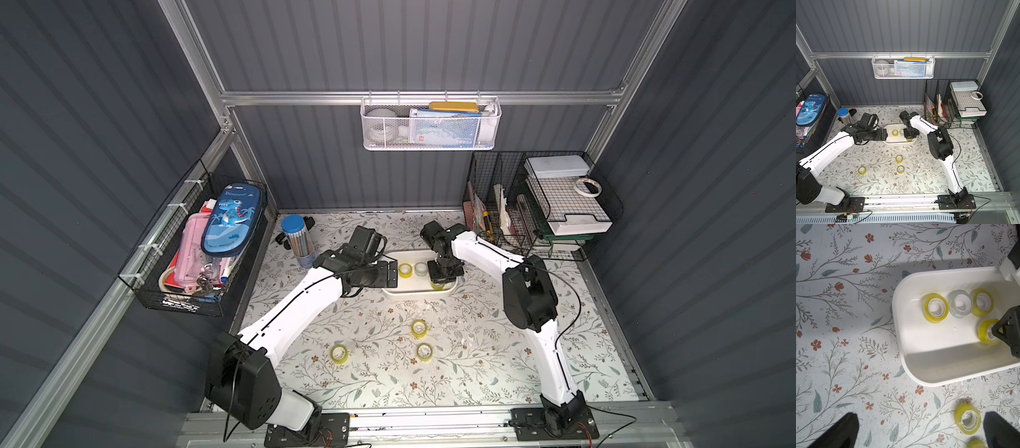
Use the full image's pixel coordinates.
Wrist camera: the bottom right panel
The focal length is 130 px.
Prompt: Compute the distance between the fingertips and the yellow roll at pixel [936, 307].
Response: 8.4 inches

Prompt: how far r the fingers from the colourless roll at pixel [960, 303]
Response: 9.4 inches

